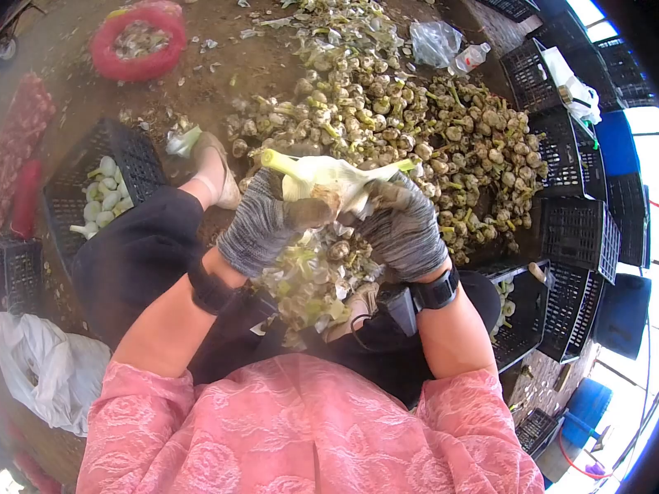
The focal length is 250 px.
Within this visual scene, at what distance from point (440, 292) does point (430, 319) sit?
3.9 cm

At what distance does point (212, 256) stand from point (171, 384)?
0.160m

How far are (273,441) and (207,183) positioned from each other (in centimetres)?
47.0

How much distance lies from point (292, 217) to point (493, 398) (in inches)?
11.60

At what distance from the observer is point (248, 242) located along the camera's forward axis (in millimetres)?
215

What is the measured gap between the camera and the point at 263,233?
0.213 m

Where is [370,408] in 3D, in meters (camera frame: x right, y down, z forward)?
(0.049, 0.172, 0.231)

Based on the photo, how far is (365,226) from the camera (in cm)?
26.3

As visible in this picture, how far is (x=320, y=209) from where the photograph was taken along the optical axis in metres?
0.192

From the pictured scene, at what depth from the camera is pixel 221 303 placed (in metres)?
0.225

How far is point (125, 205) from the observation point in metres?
0.459

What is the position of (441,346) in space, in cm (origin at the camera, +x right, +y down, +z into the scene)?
(13.9, 11.7, 27.0)

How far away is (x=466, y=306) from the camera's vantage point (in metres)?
0.259

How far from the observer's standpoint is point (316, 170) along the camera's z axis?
213 mm

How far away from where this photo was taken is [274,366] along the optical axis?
11.28 inches

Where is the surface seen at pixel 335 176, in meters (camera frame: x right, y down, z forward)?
(0.006, -0.061, 0.213)
